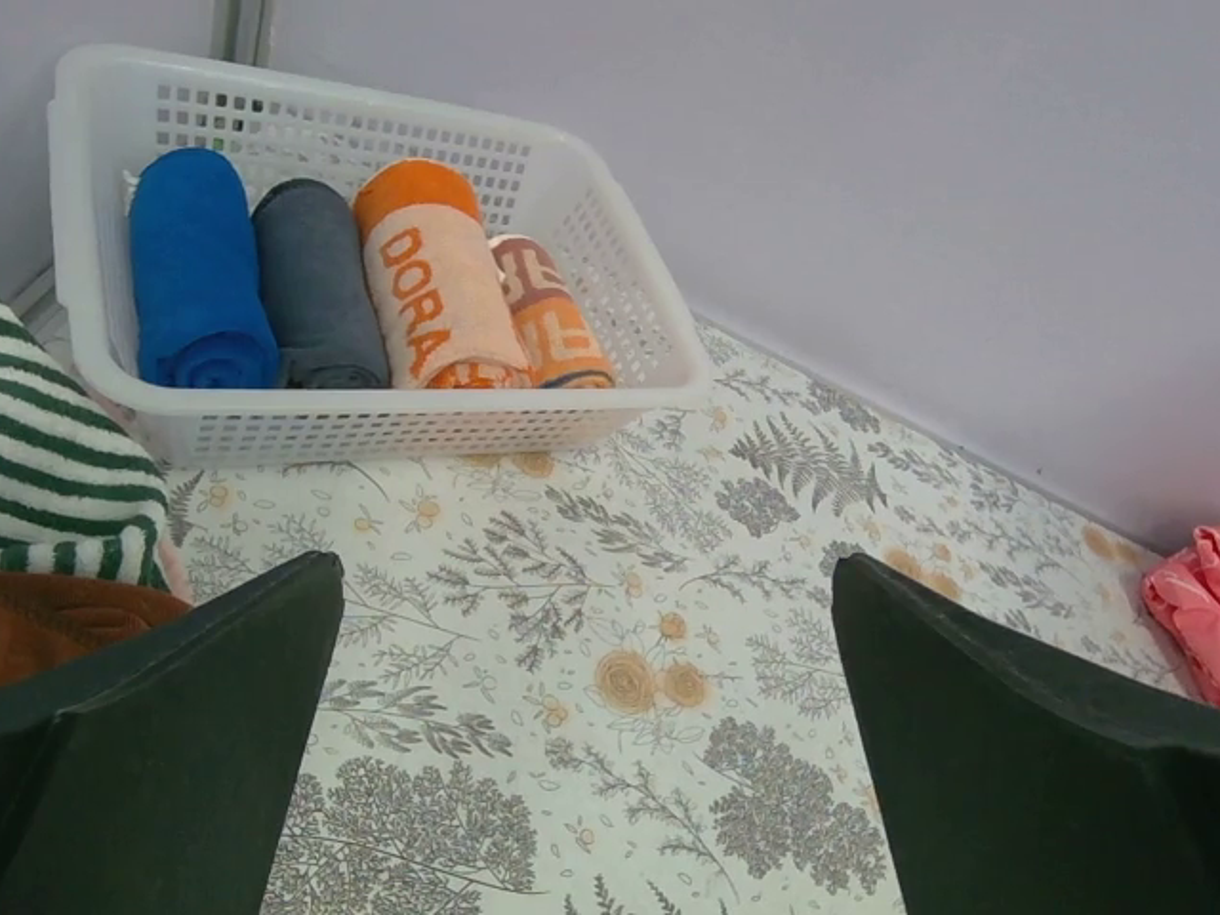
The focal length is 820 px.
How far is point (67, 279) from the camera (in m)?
0.359
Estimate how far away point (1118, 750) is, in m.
0.069
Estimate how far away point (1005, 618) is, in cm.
67.5
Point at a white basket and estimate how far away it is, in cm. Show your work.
Location: (143, 103)
Endpoints: (56, 260), (646, 237)
Size in the image = sqrt((646 - 56)**2 + (260 - 237)**2) = 590 px
Actual size ~ 35.5 cm
Distance from the camera = focal length * actual size / size in the image = 820 * 35.5 / 590 = 49.3 cm
